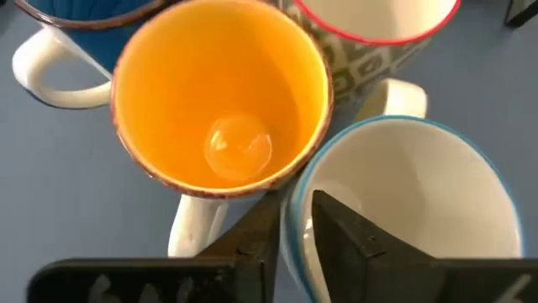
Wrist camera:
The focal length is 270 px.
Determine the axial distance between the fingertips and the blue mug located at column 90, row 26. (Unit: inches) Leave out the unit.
0.9

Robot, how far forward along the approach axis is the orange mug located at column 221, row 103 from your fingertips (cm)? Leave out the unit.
5.5

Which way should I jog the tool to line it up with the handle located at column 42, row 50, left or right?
left

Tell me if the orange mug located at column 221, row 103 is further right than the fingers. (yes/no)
No.

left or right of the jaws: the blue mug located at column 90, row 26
left

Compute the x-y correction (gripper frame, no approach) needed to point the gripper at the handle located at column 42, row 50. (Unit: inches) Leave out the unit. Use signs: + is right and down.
[-4.7, -2.3]

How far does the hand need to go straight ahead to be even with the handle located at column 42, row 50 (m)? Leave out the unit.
0.039

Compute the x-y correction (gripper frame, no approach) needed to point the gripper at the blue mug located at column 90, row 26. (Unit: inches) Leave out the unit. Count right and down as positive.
[-3.3, -2.6]

